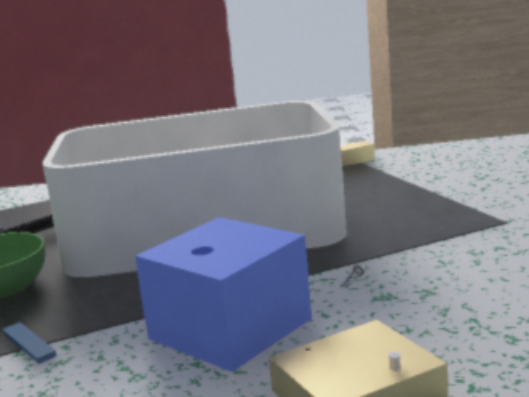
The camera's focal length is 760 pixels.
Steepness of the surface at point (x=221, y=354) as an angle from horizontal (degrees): 90
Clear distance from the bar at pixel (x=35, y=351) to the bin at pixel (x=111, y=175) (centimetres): 10.7
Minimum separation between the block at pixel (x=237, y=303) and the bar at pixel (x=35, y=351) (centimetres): 7.4
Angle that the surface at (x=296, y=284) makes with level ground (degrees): 90
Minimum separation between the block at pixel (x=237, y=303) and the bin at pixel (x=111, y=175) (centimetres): 8.1
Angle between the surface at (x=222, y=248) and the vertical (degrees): 90
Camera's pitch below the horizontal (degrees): 18
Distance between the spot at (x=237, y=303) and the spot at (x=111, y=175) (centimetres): 23.5
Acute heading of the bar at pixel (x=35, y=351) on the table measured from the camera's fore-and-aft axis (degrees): 39
